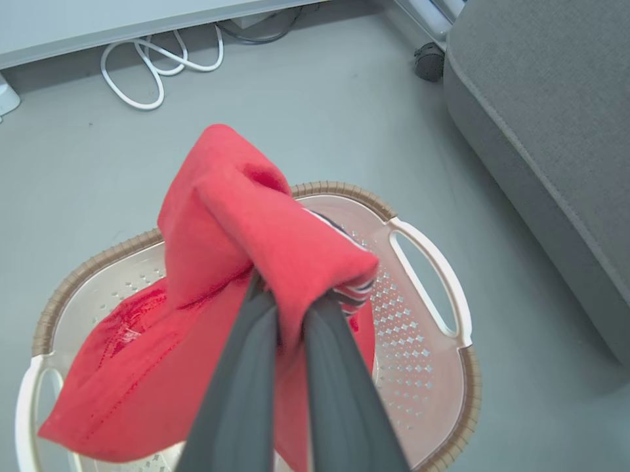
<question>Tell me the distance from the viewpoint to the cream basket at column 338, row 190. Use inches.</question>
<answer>Approximately 11.1 inches.</answer>
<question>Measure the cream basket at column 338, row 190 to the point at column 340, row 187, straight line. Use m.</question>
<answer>Approximately 0.004 metres.</answer>
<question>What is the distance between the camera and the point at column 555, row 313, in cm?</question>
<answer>Approximately 45.0 centimetres.</answer>
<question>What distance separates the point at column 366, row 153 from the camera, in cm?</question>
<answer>Approximately 49.8 centimetres.</answer>
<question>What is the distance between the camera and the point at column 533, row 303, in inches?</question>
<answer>Approximately 17.8 inches.</answer>
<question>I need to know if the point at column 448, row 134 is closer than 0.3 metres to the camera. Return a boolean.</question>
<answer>False</answer>
